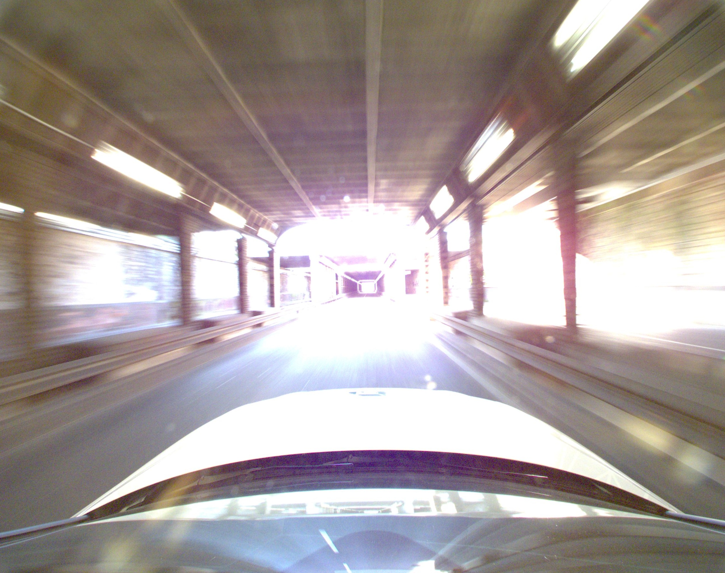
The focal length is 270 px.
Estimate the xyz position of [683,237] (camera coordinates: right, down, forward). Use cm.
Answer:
(899, -133, 773)

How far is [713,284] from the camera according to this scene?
7091 mm

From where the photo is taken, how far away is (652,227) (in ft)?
27.9

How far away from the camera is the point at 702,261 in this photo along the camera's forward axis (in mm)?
7296

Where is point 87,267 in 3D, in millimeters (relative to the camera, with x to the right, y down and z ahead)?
(-10975, -671, 10617)

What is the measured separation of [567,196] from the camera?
375cm

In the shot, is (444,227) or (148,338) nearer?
(148,338)

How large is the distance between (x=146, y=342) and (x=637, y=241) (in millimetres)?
14000

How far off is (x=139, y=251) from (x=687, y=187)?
2063 centimetres

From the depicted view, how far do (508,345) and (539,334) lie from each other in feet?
1.98

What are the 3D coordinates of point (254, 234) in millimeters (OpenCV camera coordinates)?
(-4813, -2128, 11604)

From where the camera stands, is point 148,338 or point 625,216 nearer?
point 148,338

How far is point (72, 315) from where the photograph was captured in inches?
390

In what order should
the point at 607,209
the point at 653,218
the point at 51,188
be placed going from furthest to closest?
the point at 607,209 > the point at 653,218 > the point at 51,188

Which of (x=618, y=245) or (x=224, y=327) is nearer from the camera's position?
(x=224, y=327)

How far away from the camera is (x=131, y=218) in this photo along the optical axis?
11.0 metres

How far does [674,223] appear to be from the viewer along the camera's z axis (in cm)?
790

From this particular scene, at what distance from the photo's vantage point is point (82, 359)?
4042 mm

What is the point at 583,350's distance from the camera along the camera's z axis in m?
3.04

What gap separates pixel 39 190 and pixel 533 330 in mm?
7919

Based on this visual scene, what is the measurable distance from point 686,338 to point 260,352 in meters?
10.0

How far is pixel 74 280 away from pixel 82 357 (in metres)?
9.12

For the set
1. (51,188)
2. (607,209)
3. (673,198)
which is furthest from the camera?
(607,209)
